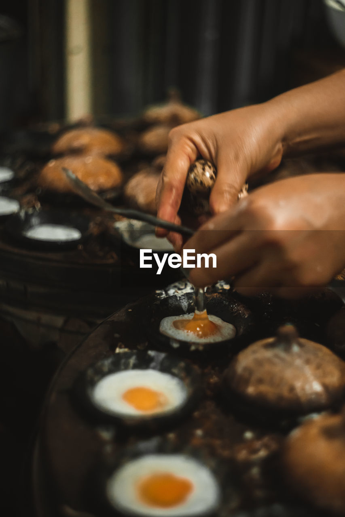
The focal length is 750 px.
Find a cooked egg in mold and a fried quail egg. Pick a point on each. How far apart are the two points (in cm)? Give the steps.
Cooked egg in mold: at (138, 387), depth ~ 42.1 cm
Fried quail egg: at (139, 393), depth ~ 41.8 cm
Difference in the image plane ~ 0.3 cm
Depth difference = 42.1 - 41.8 = 0.3 cm
Straight-line distance = sqrt(difference in the image plane**2 + depth difference**2) = sqrt(0.3**2 + 0.3**2) = 0.4 cm
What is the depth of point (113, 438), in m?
0.394
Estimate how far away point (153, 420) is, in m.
0.395
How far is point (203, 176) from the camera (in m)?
0.531
